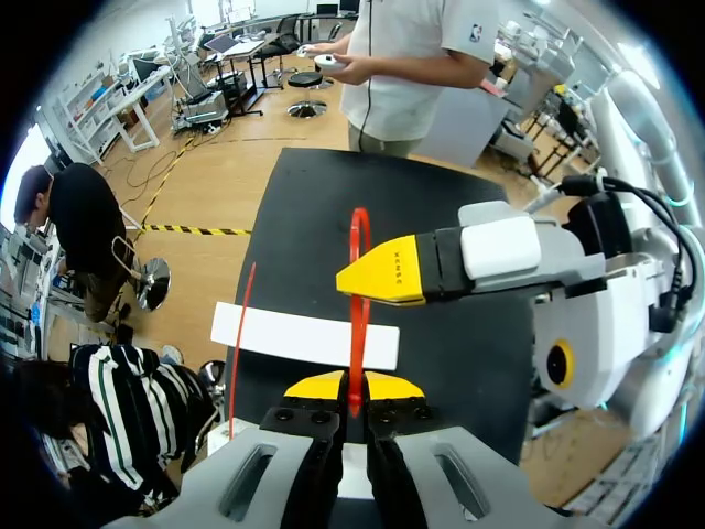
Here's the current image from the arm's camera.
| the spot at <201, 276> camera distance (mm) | 1185 |
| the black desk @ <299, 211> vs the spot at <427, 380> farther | black desk @ <299, 211> |
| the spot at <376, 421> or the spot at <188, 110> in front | spot at <376, 421> |
